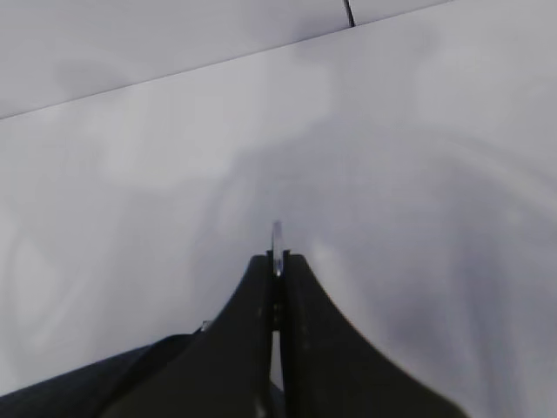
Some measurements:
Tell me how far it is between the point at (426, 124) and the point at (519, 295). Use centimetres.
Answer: 10.6 cm
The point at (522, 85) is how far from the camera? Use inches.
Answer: 9.6 in
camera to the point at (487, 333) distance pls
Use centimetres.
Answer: 20.1 cm
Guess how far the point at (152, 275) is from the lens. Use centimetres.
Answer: 28.7 cm
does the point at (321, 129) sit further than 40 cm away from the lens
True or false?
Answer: false
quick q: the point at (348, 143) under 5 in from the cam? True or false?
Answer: false
